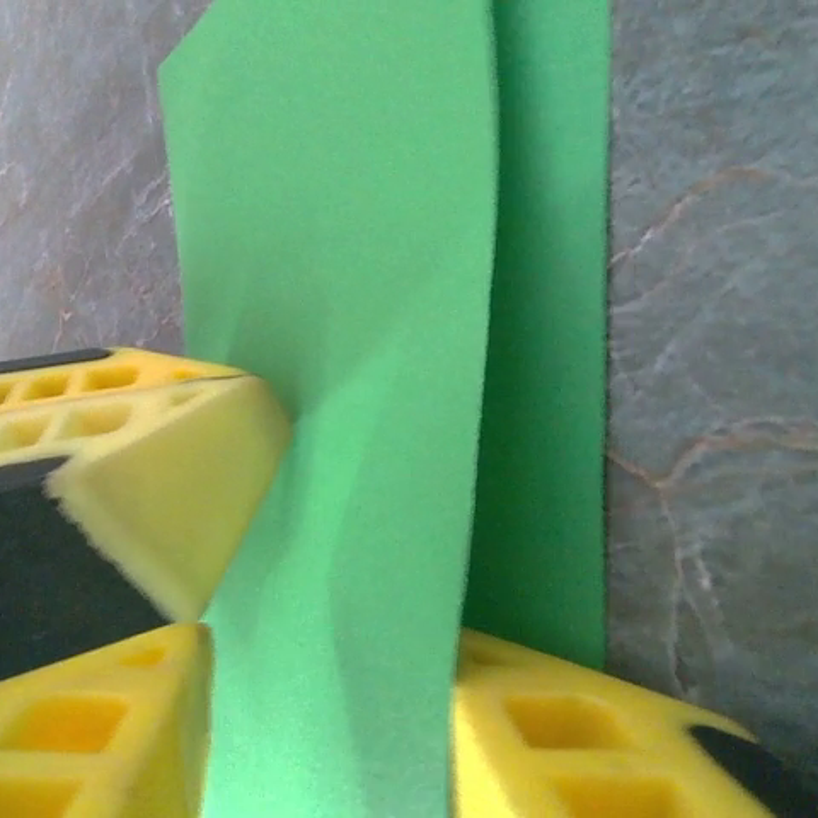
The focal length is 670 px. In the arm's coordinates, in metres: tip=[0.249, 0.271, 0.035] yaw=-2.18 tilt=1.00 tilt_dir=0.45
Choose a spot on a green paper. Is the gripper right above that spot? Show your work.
Green paper: at (535, 592)
Spot straight below the gripper: (405, 627)
Offset right in the image ≈ 0.022 m
Offset up in the image ≈ 0.010 m
Image right, in the arm's axes = (cos(yaw), sin(yaw)) = (cos(-2.18), sin(-2.18)) = (-0.572, -0.820)
Image up, in the arm's axes = (-sin(yaw), cos(yaw)) = (0.820, -0.572)
Move = offset right × image right + offset up × image up = 0.022 × (-0.572, -0.820) + 0.010 × (0.820, -0.572) = (-0.004, -0.024) m
New position = tip + move = (0.249, 0.271) + (-0.004, -0.024) = (0.245, 0.247) m
Distance to move = √((-0.004)² + (-0.024)²) = 0.024 m
Lined up (within 0.02 m)? 0.024 ≥ 0.02, so no
